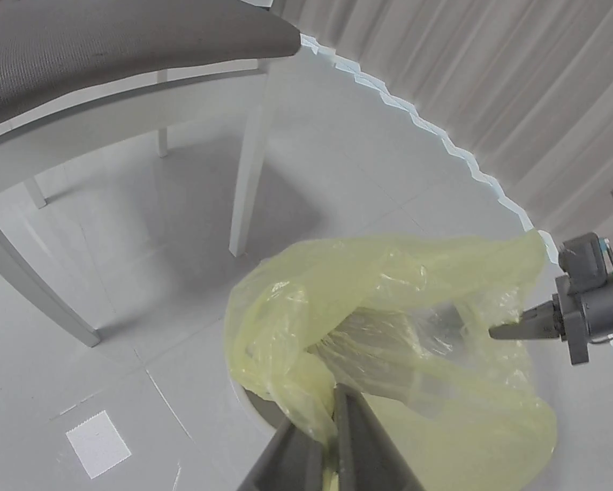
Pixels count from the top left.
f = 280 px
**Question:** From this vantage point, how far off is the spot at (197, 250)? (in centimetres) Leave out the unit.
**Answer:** 56.9

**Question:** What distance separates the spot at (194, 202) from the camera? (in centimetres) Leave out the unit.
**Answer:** 63.3

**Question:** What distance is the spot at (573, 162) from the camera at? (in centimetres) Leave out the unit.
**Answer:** 85.1

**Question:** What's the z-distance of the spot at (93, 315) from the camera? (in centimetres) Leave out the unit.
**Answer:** 43.0

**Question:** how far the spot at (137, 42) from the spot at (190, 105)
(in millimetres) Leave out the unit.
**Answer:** 93

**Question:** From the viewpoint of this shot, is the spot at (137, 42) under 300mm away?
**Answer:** Yes

